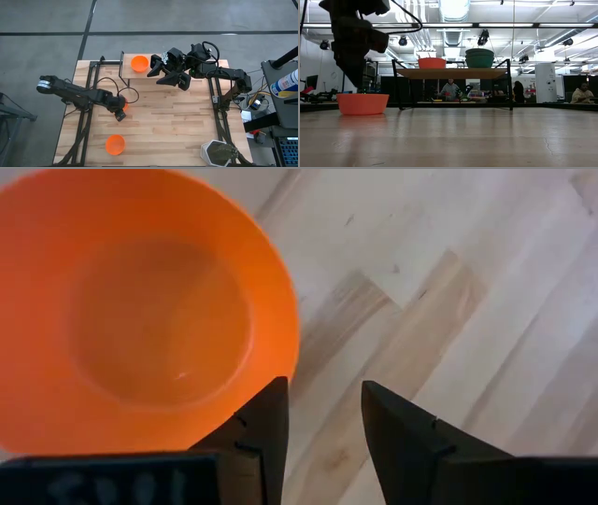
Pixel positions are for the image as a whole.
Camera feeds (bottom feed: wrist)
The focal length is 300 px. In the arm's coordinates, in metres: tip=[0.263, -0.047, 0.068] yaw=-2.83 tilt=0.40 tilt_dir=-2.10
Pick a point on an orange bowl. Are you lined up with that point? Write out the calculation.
Orange bowl: at (140, 317)
Going straight down, the gripper lands at: (284, 362)
Gap right in the picture ~ -0.074 m
Gap up in the picture ~ 0.027 m
Picture right, in the arm's axes = (cos(yaw), sin(yaw)) = (cos(-2.83), sin(-2.83)) = (-0.952, -0.307)
Picture up, in the arm's axes = (-sin(yaw), cos(yaw)) = (0.307, -0.952)
Move = gap right * picture right + gap up * picture up = -0.074 * (-0.952, -0.307) + 0.027 * (0.307, -0.952) = (0.079, -0.003) m
Target = tip + move = (0.263, -0.047) + (0.079, -0.003) = (0.342, -0.050) m
Length of the move = sqrt(0.079**2 + (-0.003)**2) = 0.079 m
Lined up (within 0.02 m)? 0.079 >= 0.02, so no
